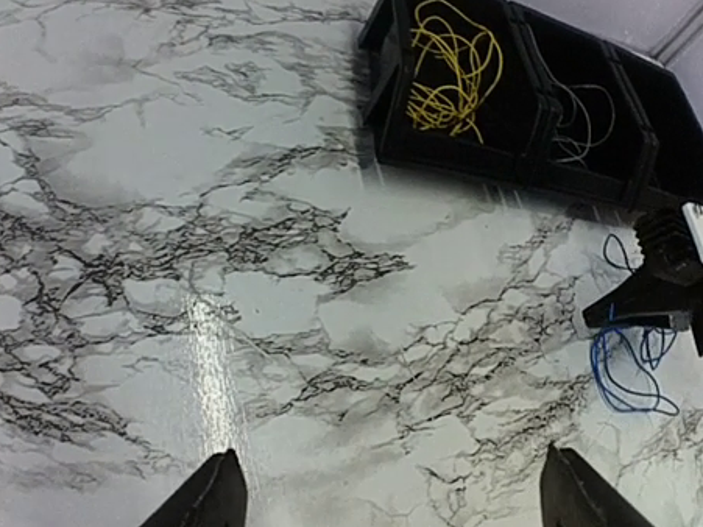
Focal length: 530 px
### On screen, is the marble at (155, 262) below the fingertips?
No.

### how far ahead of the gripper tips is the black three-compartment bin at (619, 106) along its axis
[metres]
The black three-compartment bin at (619, 106) is 0.386 m ahead.

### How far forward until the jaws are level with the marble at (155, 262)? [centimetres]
18.0 cm forward.

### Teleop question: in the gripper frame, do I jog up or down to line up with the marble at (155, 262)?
In the gripper frame, the vertical direction toward the marble at (155, 262) is down.

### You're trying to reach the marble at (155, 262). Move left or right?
Looks like left.

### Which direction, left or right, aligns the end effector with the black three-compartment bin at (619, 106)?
Right, I think.

